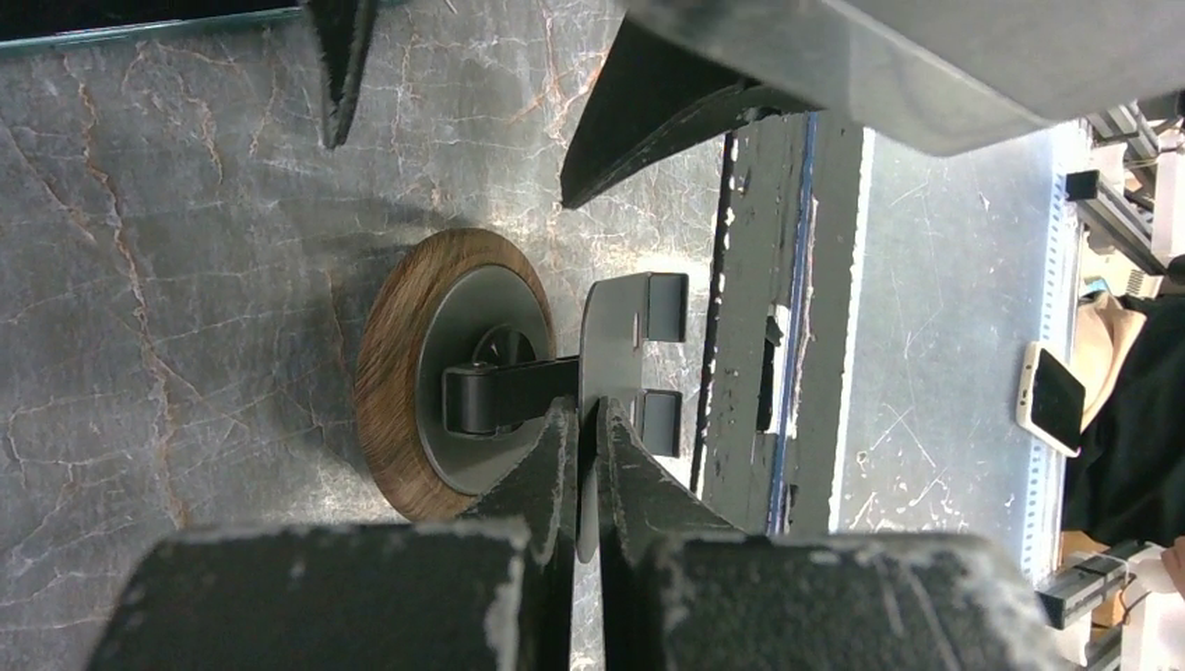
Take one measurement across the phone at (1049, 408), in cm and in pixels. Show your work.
Physical size ≈ 8.3 cm
Edge pixels: (1046, 442), (1055, 355)
Size in the image = √((1055 - 1046)² + (442 - 355)²) = 87 px
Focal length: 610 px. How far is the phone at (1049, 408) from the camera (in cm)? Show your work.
Depth = focal length · physical size / size in the image = 610 · 8.3 / 87 = 58.2 cm
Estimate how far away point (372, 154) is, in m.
0.193
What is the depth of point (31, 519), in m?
0.146
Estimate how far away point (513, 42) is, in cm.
22.3
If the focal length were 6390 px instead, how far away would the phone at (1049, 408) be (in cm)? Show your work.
Depth = focal length · physical size / size in the image = 6390 · 8.3 / 87 = 609.6 cm
